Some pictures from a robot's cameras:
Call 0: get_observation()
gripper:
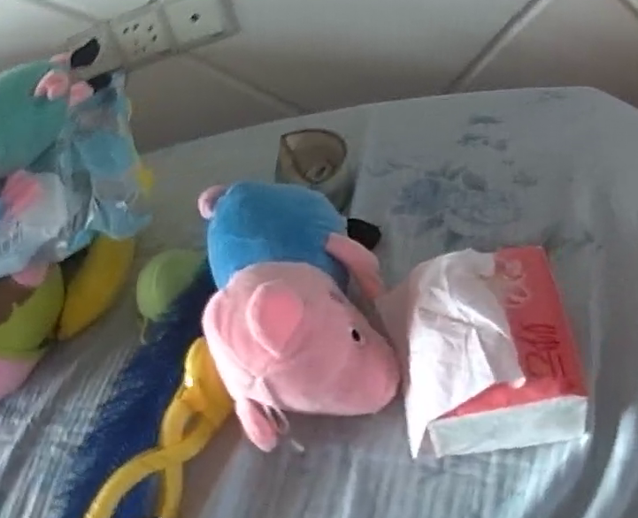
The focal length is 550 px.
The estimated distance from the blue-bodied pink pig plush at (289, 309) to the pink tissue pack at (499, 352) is 11.2 centimetres.
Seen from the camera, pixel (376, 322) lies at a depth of 34.7 centimetres.
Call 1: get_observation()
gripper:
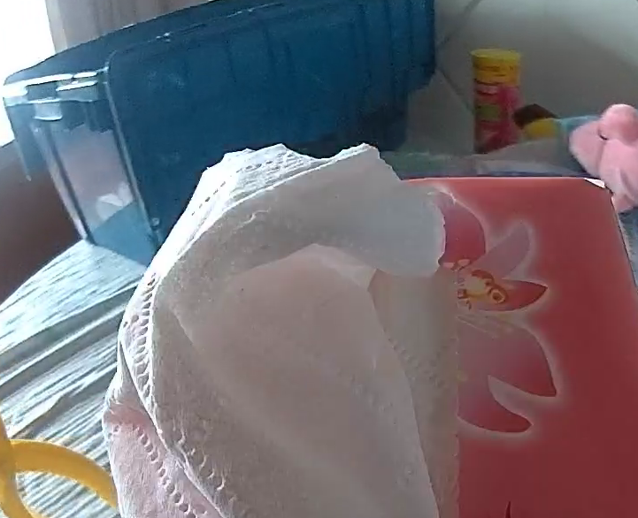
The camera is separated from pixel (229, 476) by 6.5 centimetres.
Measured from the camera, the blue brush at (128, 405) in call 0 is 35.6 centimetres away.
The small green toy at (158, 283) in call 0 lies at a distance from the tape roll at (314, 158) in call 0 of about 17.4 centimetres.
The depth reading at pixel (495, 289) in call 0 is 29.0 centimetres.
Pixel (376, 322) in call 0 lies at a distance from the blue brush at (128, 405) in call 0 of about 18.2 centimetres.
